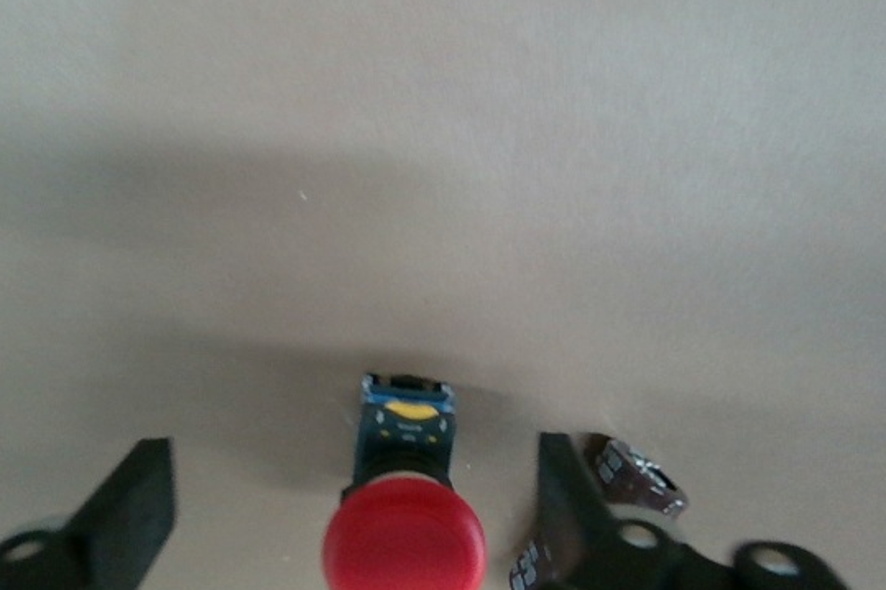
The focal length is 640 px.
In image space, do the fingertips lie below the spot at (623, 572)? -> No.
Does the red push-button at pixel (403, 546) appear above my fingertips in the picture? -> No.
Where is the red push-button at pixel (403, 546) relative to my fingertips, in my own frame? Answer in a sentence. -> Relative to the jaws and in their own frame, the red push-button at pixel (403, 546) is 12 mm right, 12 mm down and 21 mm back.
